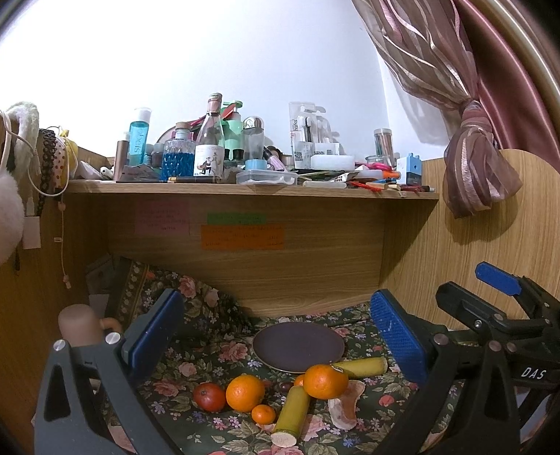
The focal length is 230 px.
Of the wooden shelf at pixel [246, 189] and pixel [226, 311], nearest the camera position is the wooden shelf at pixel [246, 189].
Going straight from the dark round plate at pixel [298, 346] to the wooden shelf at pixel [246, 189] covers three hundred forty-five millimetres.
The z-distance from the camera to the dark round plate at pixel [298, 346] is four hundred thirty-nine millimetres.
The depth at the red fruit at pixel [208, 396] is two hundred thirty-nine millimetres.
By my estimate, the floral cloth at pixel [189, 359] is three hundred sixty-six millimetres from the camera.
Along the camera's viewing axis, pixel [200, 45] is four hundred sixty-one millimetres out.
Pixel [117, 136] sits four hundred forty-three millimetres from the camera.
The difference in camera distance, pixel [190, 172] minus pixel [406, 338], is two hundred seventy millimetres.
